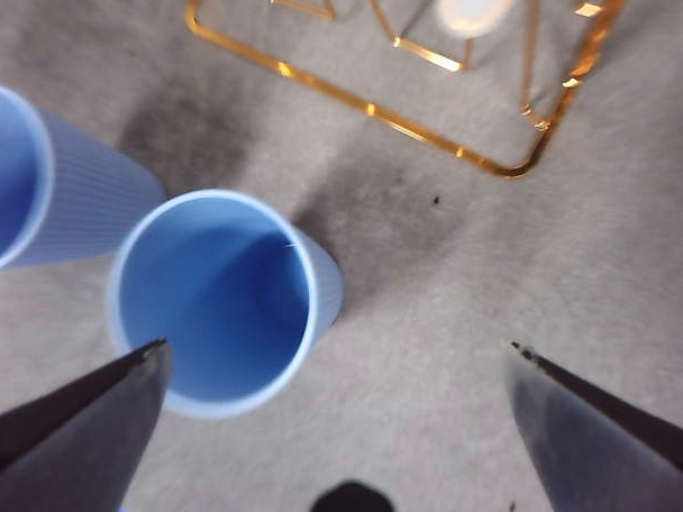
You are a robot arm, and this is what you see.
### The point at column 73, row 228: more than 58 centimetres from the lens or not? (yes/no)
No

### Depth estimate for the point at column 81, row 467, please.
9.3 centimetres

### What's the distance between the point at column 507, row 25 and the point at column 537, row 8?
1.7 centimetres

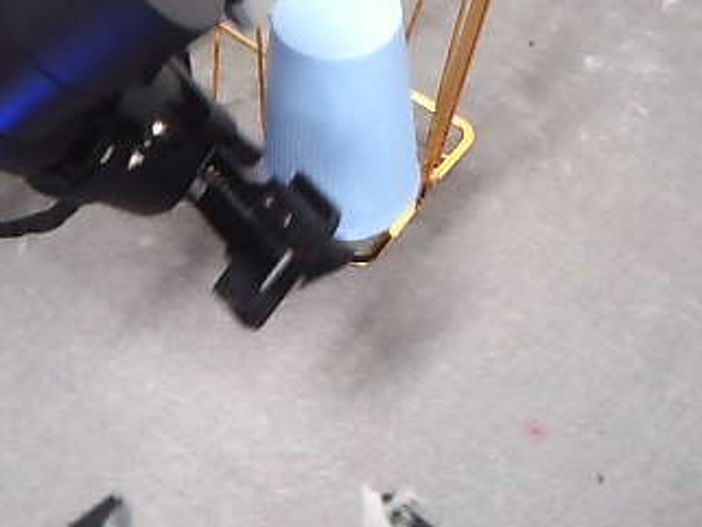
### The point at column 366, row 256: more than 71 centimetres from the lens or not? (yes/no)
No

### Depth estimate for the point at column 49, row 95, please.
28.9 centimetres

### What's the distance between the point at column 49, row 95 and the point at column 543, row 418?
31.0 centimetres

